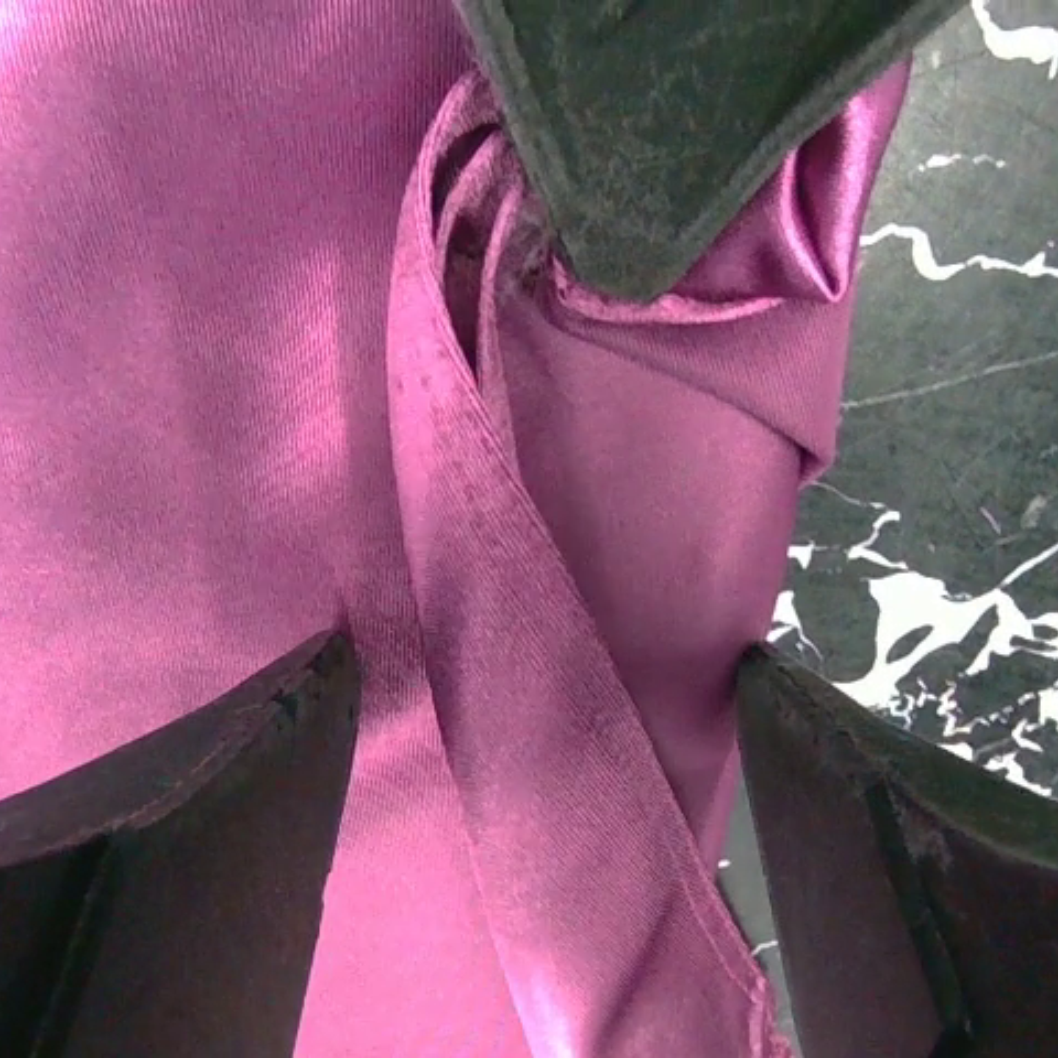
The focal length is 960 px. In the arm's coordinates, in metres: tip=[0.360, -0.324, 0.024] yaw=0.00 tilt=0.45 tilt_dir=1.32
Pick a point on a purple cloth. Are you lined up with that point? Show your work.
Purple cloth: at (117, 406)
Spot straight below the gripper: (542, 651)
Gap right in the image ≈ -0.058 m
Gap up in the image ≈ 0.040 m
Image right, in the arm's axes = (cos(yaw), sin(yaw)) = (cos(0.00), sin(0.00)) = (1.000, 0.000)
Image up, in the arm's axes = (-sin(yaw), cos(yaw)) = (0.000, 1.000)
Move = gap right × image right + gap up × image up = -0.058 × (1.000, 0.000) + 0.040 × (0.000, 1.000) = (-0.058, 0.040) m
New position = tip + move = (0.360, -0.324) + (-0.058, 0.040) = (0.302, -0.284) m
Distance to move = √((-0.058)² + 0.040²) = 0.070 m
Lined up (within 0.02 m)? 0.070 ≥ 0.02, so no
